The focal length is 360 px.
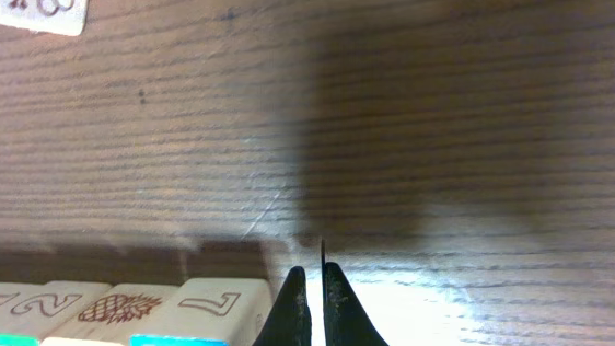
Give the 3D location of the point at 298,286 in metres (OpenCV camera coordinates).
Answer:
(-0.002, 0.026, 0.081)

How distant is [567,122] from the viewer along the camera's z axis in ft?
0.285

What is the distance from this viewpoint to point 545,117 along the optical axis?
88 mm

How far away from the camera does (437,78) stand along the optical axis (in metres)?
0.091

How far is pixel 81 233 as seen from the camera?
129 millimetres

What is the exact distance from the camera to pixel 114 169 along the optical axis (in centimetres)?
11.9

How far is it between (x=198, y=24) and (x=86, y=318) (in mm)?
95

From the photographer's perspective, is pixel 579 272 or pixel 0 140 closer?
pixel 579 272

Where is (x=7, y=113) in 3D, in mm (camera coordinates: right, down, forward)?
(-107, -21, 124)

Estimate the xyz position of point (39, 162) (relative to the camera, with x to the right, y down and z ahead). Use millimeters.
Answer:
(-96, -4, 126)

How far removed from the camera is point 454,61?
0.090m

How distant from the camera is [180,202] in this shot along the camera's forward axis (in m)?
0.116

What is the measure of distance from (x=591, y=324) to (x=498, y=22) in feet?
0.277

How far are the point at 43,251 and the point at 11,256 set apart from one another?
0.017 meters

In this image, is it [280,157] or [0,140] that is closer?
[280,157]

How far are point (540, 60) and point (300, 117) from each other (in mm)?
62

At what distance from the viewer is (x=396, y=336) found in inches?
4.33

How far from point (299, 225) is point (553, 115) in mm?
73

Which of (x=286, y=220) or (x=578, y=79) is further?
(x=286, y=220)

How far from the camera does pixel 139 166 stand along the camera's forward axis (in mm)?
117
